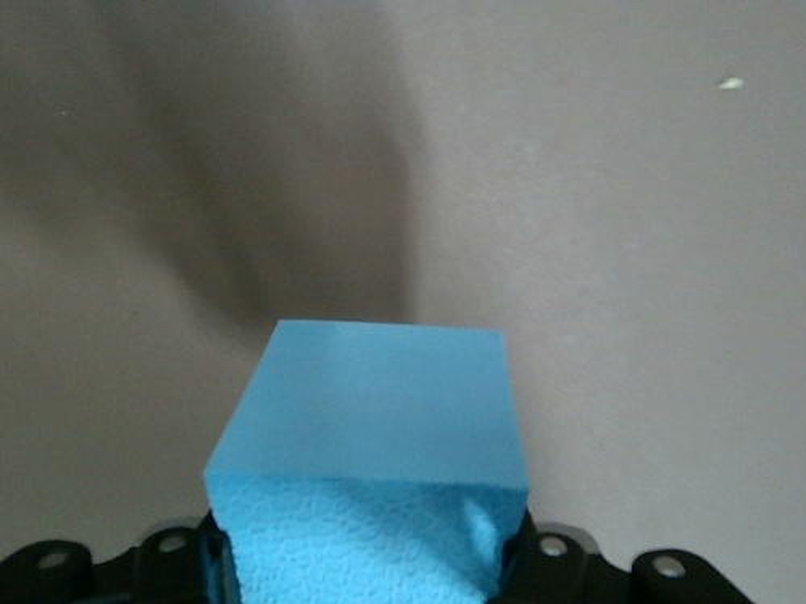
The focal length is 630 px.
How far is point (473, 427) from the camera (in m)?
0.126
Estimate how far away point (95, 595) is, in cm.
10.6
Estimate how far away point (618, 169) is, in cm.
20.6
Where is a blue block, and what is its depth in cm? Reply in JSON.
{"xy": [368, 475], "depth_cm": 11.0}
